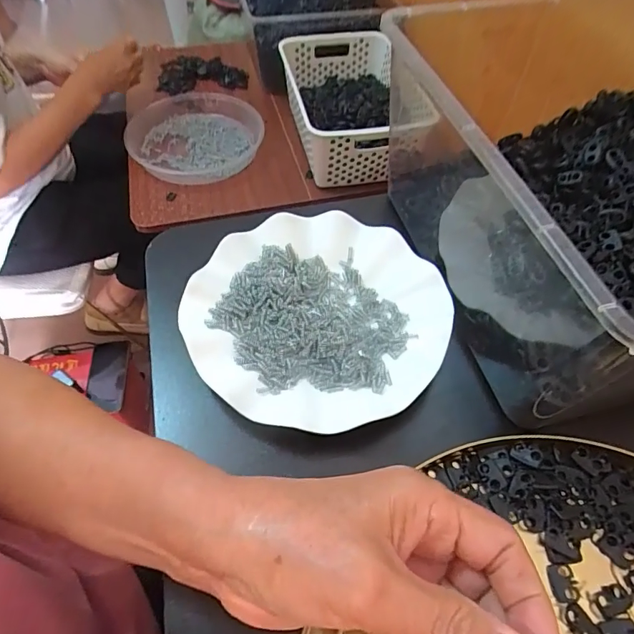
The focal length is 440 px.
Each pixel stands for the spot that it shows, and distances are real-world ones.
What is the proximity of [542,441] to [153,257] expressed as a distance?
321mm

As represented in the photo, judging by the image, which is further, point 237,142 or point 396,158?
point 237,142

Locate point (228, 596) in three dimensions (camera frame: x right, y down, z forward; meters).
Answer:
(-0.035, 0.110, 0.174)

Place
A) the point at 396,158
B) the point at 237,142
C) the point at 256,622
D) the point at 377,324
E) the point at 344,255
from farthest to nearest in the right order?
1. the point at 237,142
2. the point at 396,158
3. the point at 344,255
4. the point at 377,324
5. the point at 256,622

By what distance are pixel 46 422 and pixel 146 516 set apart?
3.61 inches

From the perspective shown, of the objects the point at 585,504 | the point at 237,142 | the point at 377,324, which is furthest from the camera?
the point at 237,142

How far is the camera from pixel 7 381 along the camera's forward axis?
25.6 cm

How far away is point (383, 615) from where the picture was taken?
14.8cm

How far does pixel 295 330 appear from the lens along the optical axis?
1.017 feet

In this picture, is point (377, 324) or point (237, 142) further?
point (237, 142)

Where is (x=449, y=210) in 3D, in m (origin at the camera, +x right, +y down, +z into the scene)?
(0.111, -0.090, 0.371)

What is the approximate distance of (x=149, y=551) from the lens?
0.644 feet

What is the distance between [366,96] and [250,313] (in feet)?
2.104

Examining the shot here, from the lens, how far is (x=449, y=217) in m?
0.368

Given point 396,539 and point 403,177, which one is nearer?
point 396,539

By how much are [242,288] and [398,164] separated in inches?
7.62

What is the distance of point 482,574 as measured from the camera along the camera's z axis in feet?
0.591

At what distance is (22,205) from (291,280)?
71.0 centimetres

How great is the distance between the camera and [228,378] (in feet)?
0.938

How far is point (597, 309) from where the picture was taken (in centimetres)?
17.1

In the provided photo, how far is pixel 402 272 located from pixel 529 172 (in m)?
0.167

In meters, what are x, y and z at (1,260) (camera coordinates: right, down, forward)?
(-0.594, -0.107, 0.834)

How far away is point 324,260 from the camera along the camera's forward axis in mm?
360
